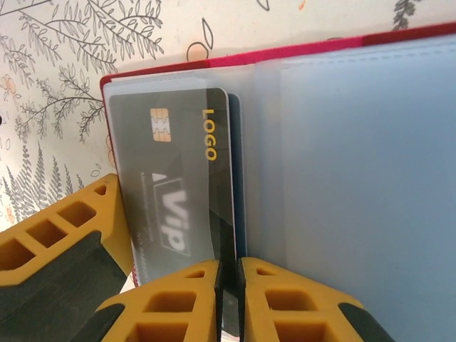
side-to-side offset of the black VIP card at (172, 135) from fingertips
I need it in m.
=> 0.020 m to the left
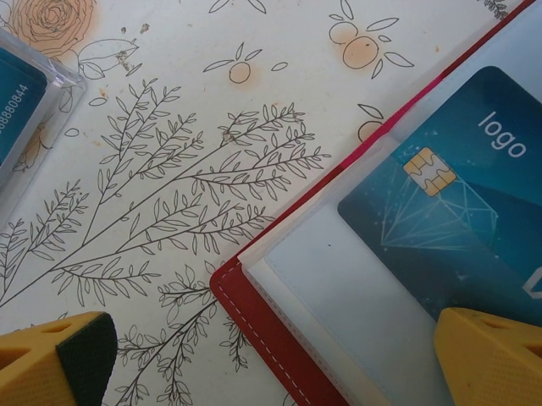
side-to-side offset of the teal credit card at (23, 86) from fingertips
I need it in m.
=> 0.090 m to the left
